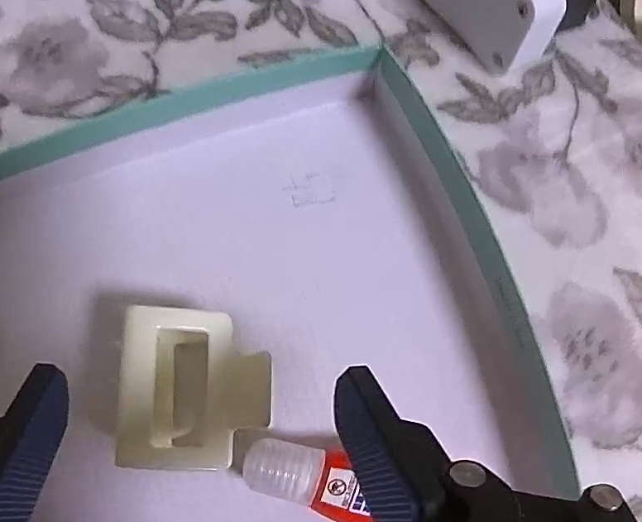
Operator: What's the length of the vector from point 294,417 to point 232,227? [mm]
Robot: 76 mm
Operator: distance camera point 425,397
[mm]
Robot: 179 mm
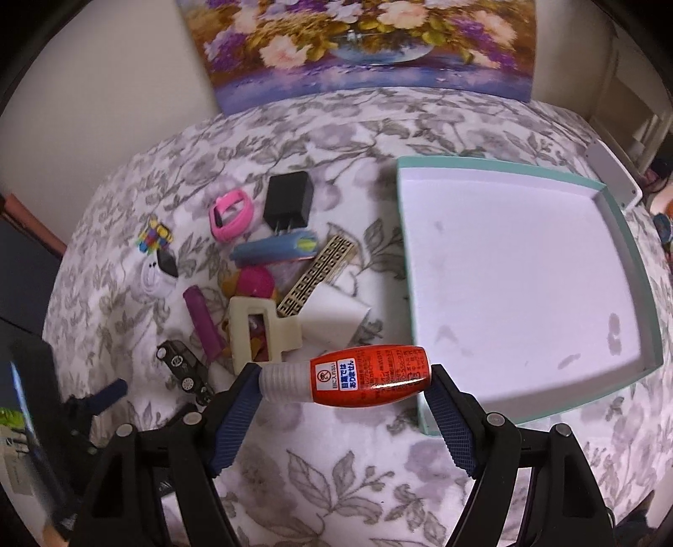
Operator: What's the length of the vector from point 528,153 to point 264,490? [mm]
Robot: 472 mm
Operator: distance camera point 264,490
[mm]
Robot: 157 mm
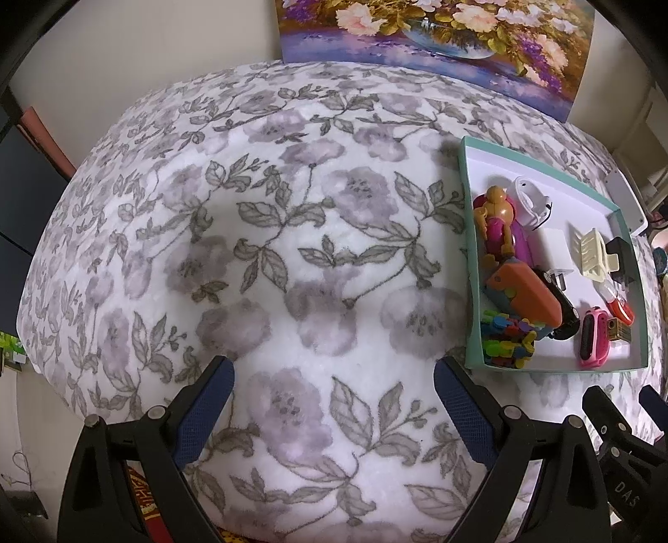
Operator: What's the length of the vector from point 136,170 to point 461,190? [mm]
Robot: 450 mm
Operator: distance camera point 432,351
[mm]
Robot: 176 mm
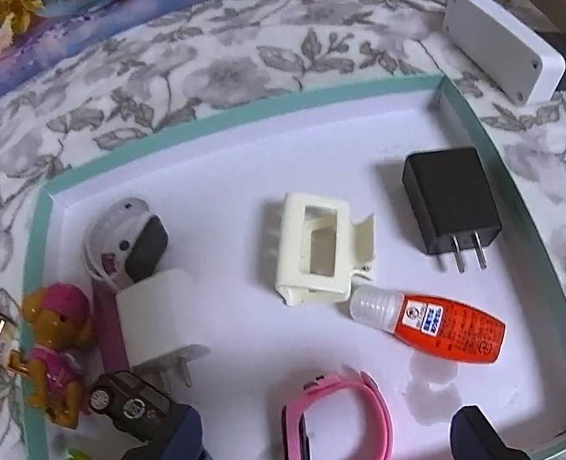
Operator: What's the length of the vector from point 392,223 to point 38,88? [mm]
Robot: 438 mm
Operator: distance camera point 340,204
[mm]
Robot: 197 mm
